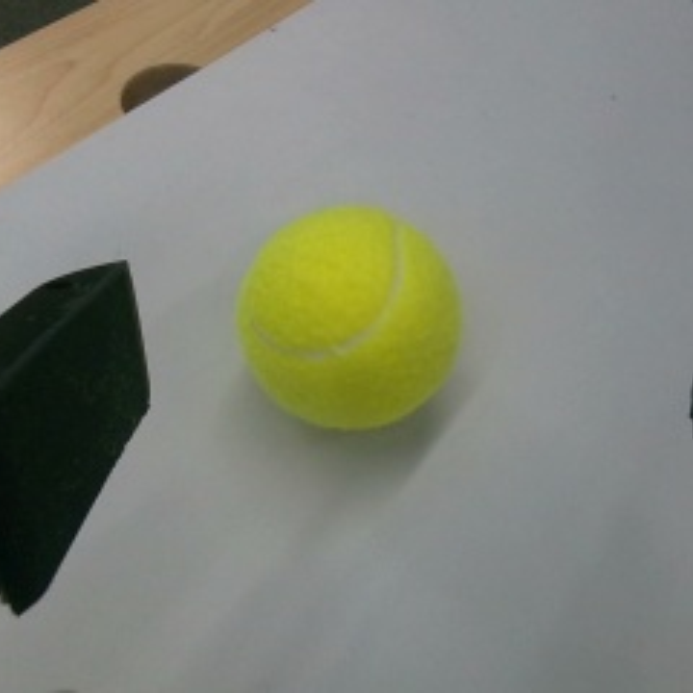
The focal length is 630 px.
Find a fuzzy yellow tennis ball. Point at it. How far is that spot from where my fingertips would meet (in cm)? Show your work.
Where the fingertips would meet: pixel (407, 319), depth ≈ 10.8 cm
Fuzzy yellow tennis ball: pixel (347, 310), depth ≈ 16.0 cm
Ahead = object depth - fingertip depth = 16.0 - 10.8 = 5.2 cm
Right of the fingertips ≈ -1.3 cm
Down from the fingertips ≈ -0.5 cm
Straight-line distance = √(ahead² + right² + down²) = √(5.2² + (-1.3)² + (-0.5)²) = 5.4 cm
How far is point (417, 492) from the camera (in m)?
0.20
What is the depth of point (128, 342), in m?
0.09
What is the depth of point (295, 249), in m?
0.17
